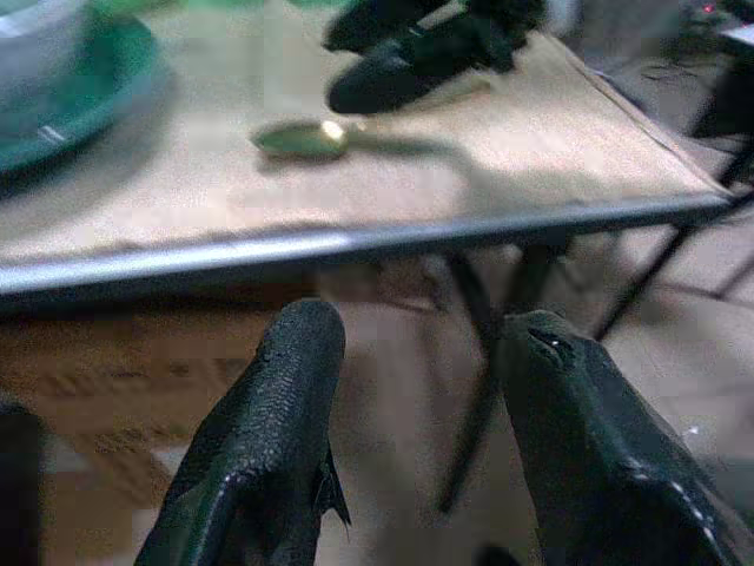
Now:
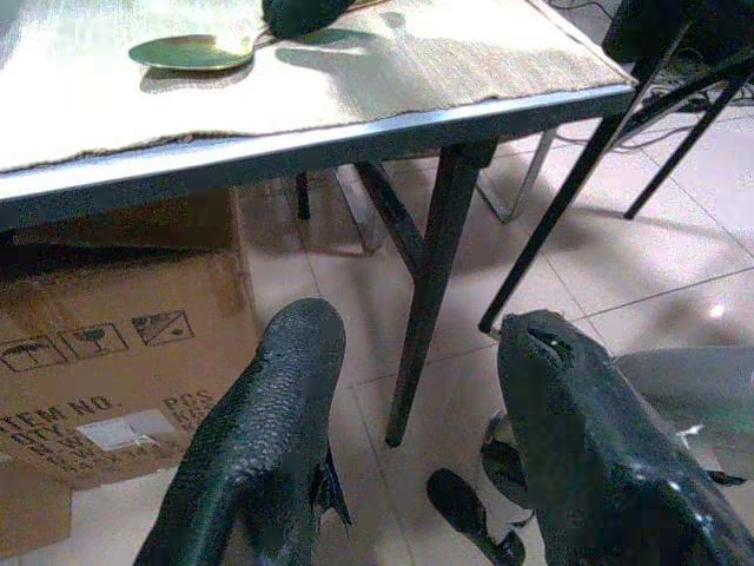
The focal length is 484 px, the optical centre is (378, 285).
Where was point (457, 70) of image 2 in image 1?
[543, 173]
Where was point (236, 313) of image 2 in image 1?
hidden
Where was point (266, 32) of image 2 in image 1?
[370, 128]
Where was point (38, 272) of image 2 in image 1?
[145, 311]
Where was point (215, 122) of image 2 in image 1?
[318, 211]
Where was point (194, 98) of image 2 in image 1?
[303, 188]
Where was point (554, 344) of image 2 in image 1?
on the gripper
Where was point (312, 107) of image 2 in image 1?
[405, 203]
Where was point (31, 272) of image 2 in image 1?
[140, 310]
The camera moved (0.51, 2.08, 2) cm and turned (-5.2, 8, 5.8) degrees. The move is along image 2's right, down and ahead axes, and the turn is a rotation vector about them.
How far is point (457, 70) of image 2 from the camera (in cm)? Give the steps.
Same point in image 1: (543, 173)
Lens distortion: small
Without the rotation = (543, 173) rotated by (5.2, -8, -5.8) degrees = (460, 118)
Disparity in y = 118 − 70 = 48 px
Pixels from centre = 118 − 285 = -167 px
Depth = (focal length × move down − pixels from centre × move ahead) / disparity = (484 × 2.08 − (-167) × 2) / 48 = (1006.72 − (-334)) / 48 = 1340.72 / 48 = 27.9 cm
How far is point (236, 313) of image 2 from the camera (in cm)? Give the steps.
Same point in image 1: hidden, so can't triangulate
Estimated depth ≈ 49.7 cm
